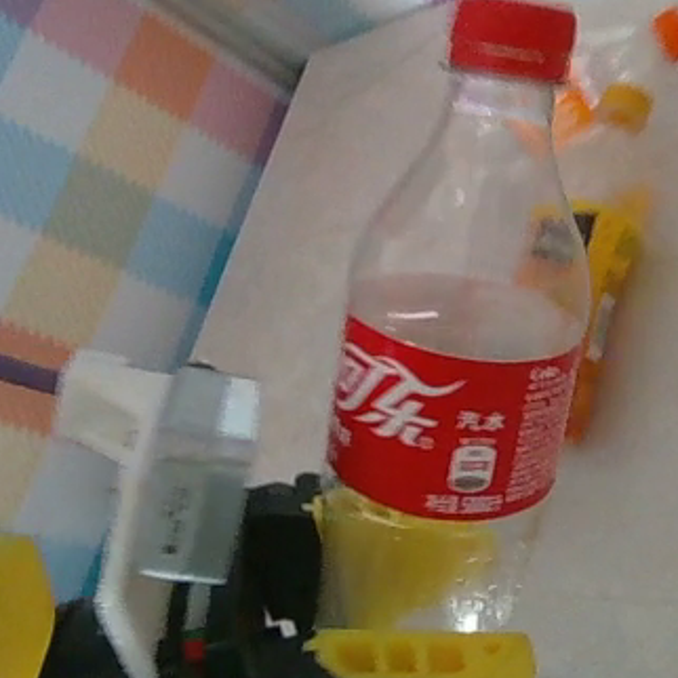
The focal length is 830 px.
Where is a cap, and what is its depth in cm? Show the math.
Pixel: (512, 34)
Edge pixels: (449, 29), (572, 48)
Span in the image = sqrt((572 - 449)^2 + (48 - 29)^2) = 124 px
Real span: about 2.9 cm
Depth = focal length * real span / span in the image = 830 * 2.9 / 124 = 19.4 cm
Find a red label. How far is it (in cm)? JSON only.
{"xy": [455, 428], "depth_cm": 19.8}
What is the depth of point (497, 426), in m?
0.200
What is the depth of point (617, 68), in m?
0.544
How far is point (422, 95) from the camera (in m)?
0.714
